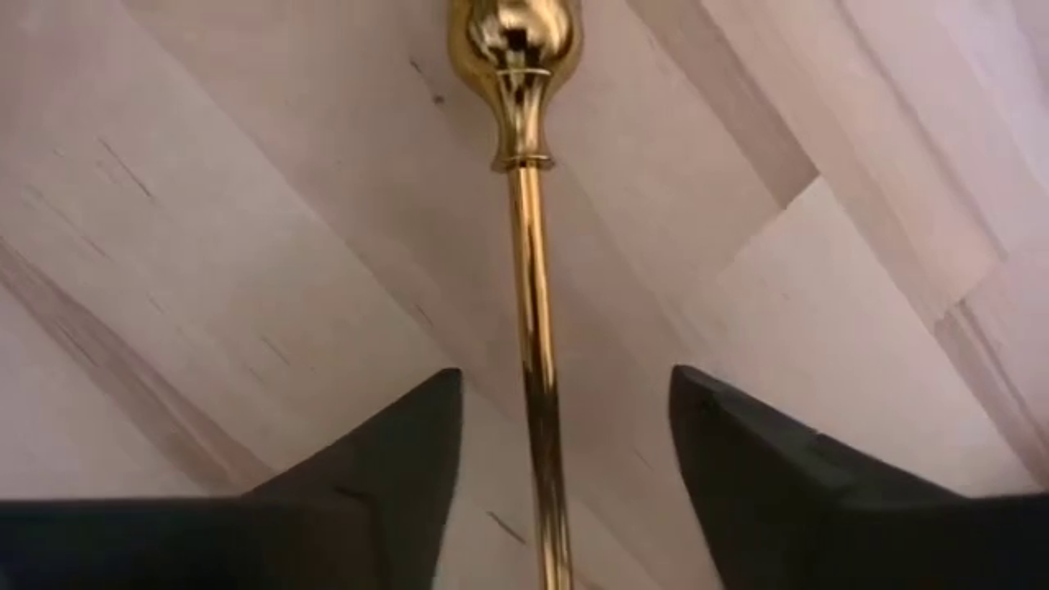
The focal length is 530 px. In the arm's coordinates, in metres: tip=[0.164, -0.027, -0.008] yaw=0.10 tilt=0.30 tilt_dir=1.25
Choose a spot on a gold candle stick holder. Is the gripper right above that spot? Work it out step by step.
Gold candle stick holder: pixel (515, 38)
Spot straight below the gripper: (564, 380)
Gap right in the image ≈ -0.014 m
Gap up in the image ≈ 0.064 m
Image right, in the arm's axes = (cos(yaw), sin(yaw)) = (cos(0.10), sin(0.10)) = (0.995, 0.100)
Image up, in the arm's axes = (-sin(yaw), cos(yaw)) = (-0.100, 0.995)
Move = gap right × image right + gap up × image up = -0.014 × (0.995, 0.100) + 0.064 × (-0.100, 0.995) = (-0.020, 0.062) m
Goal = tip + move = (0.164, -0.027) + (-0.020, 0.062) = (0.144, 0.035) m
Distance to move = √((-0.020)² + 0.062²) = 0.065 m
Lined up (within 0.02 m)? 0.065 ≥ 0.02, so no
